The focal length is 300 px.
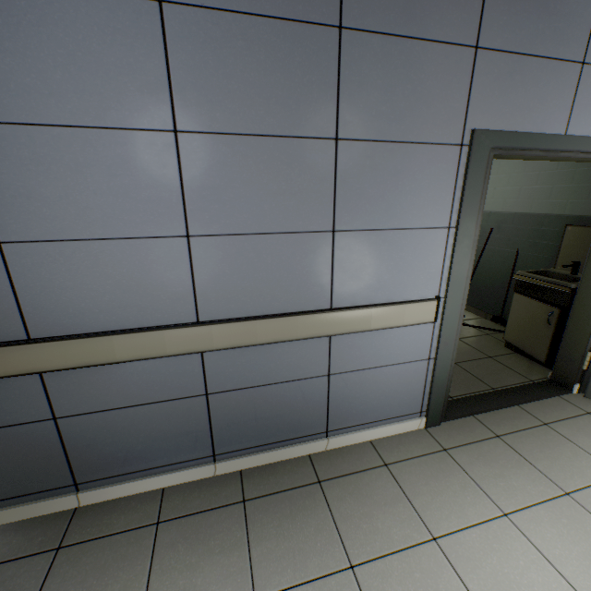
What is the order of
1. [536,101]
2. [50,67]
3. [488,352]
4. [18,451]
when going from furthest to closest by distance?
[488,352] > [536,101] > [18,451] > [50,67]

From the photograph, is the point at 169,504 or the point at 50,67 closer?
the point at 50,67

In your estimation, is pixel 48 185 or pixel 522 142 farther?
pixel 522 142

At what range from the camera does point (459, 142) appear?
1.78 meters

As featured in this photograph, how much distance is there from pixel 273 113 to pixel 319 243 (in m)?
0.71

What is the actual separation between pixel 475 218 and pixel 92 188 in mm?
2197

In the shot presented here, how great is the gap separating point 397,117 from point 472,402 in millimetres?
2467

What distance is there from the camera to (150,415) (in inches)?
70.6

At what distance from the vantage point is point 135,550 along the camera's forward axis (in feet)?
5.24

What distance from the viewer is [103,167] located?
4.47 ft

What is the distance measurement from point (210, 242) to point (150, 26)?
3.06ft

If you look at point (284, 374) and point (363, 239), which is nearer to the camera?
point (363, 239)

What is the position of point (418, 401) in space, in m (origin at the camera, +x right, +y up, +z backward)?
(0.99, -0.84, -2.36)

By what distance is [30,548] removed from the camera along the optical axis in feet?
5.29

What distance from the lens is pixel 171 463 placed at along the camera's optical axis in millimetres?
1933

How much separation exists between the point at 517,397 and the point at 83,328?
138 inches

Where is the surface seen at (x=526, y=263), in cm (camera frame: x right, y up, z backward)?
(309, 43, -394)

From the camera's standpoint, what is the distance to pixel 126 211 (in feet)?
4.72

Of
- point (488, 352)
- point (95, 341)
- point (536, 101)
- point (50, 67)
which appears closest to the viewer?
point (50, 67)

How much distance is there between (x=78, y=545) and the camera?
5.33 ft

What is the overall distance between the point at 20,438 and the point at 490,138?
322cm

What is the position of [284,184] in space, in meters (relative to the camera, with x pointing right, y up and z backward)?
(-0.06, 0.60, -1.59)

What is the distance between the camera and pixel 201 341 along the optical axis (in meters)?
1.67
